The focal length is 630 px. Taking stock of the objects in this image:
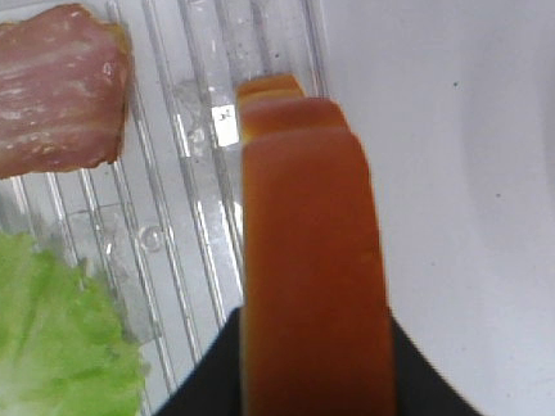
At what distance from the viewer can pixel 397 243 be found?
0.698 ft

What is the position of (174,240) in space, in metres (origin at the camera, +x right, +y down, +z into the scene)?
(-0.035, 0.011, 0.216)

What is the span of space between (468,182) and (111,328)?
128 millimetres

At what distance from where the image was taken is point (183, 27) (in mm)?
200

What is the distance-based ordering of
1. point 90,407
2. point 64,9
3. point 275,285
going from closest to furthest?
point 275,285
point 64,9
point 90,407

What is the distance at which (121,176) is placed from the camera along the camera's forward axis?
21.1 centimetres

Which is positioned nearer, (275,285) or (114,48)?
(275,285)

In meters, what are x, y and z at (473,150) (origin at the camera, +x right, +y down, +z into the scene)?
(0.064, -0.019, 0.205)

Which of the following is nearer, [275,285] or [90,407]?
[275,285]

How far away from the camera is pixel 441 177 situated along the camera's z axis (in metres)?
0.207

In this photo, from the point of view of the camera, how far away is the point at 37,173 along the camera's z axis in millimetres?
213

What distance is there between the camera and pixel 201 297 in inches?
8.65

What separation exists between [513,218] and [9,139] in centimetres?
16.4

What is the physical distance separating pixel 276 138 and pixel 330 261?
0.83 inches

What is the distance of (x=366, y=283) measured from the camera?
0.261ft

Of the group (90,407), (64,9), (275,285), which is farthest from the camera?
(90,407)

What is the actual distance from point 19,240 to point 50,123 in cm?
3.8

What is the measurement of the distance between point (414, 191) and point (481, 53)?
0.049m

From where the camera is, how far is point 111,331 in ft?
0.714

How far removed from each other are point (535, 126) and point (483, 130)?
0.054 ft

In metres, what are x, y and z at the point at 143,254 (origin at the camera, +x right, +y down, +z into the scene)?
(-0.045, 0.016, 0.217)

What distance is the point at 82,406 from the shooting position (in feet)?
0.718
